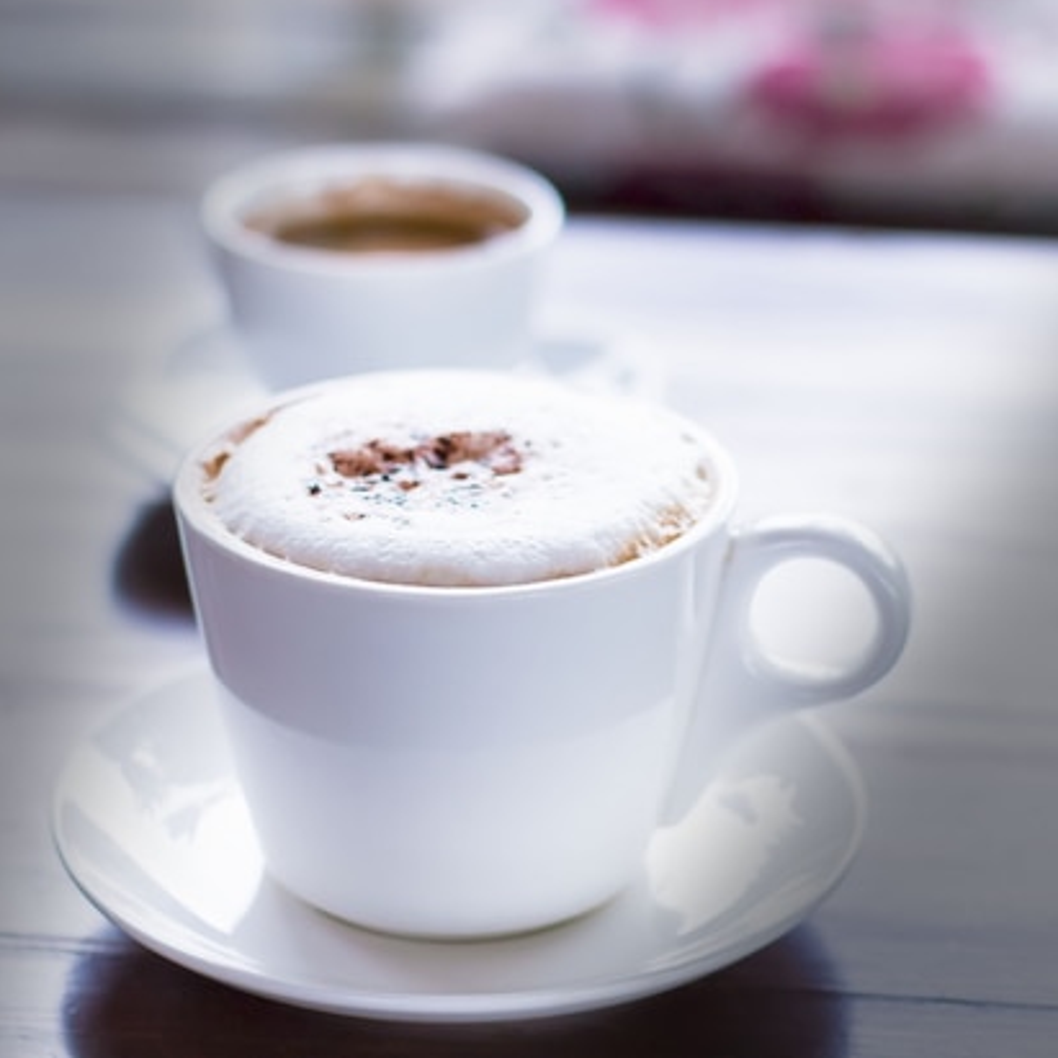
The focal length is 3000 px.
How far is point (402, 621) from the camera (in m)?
0.462
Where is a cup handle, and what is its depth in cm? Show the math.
Location: (768, 675)
Opposite edges: (668, 814), (868, 531)
Apparent span = √((868 - 668)² + (814 - 531)²) = 347 px
True span ≈ 5.9 cm
Distance from the camera = focal length · true span / apparent span = 3000 · 5.9 / 347 = 51.0 cm
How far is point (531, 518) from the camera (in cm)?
47.9
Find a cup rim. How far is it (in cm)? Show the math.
Location: (408, 590)
Opposite edges: (176, 498), (732, 513)
Apparent span = √((732 - 176)² + (513 - 498)²) = 556 px
True span ≈ 9.1 cm
Distance from the camera = focal length · true span / apparent span = 3000 · 9.1 / 556 = 49.1 cm
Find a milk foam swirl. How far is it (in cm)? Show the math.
Location: (456, 480)
Opposite edges: (209, 480), (709, 480)
Apparent span = 709 - 209 = 500 px
True span ≈ 8.2 cm
Distance from the camera = focal length · true span / apparent span = 3000 · 8.2 / 500 = 49.2 cm
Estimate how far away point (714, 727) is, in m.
0.519
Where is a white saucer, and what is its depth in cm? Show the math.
Location: (307, 956)
Opposite edges: (68, 863), (832, 886)
Apparent span = √((832 - 68)² + (886 - 863)²) = 764 px
True span ≈ 12.8 cm
Distance from the camera = focal length · true span / apparent span = 3000 · 12.8 / 764 = 50.3 cm
